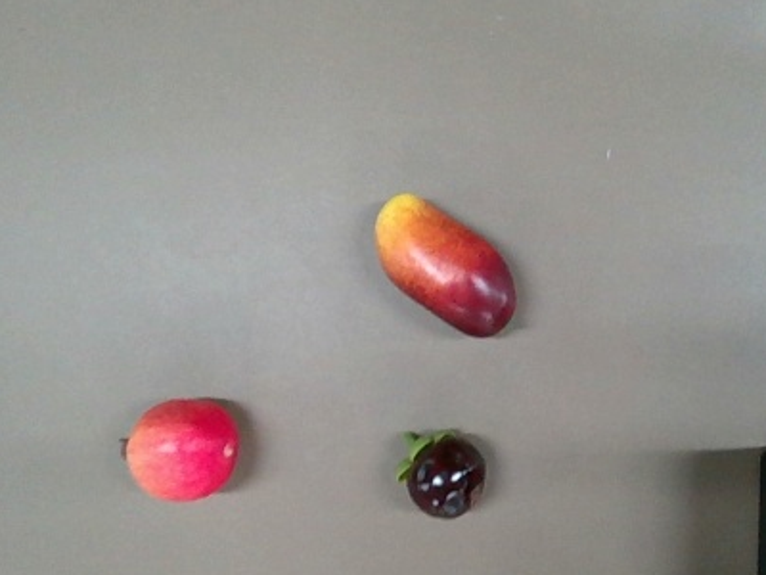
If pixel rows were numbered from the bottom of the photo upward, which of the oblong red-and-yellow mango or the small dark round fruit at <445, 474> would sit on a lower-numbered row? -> the small dark round fruit
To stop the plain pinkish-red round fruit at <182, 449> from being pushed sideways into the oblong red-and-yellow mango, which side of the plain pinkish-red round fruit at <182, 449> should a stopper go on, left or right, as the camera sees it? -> right
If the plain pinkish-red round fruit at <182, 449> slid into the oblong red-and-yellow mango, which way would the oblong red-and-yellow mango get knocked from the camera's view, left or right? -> right
